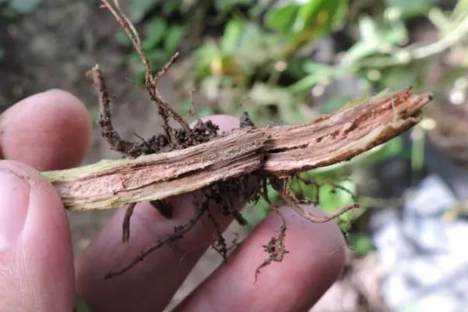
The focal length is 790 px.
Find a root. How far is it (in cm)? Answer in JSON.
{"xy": [162, 242], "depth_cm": 17.8}
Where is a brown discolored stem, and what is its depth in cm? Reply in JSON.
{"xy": [240, 154], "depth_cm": 16.4}
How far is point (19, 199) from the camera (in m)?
0.153
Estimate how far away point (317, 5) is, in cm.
26.3
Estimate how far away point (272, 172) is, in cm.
16.6
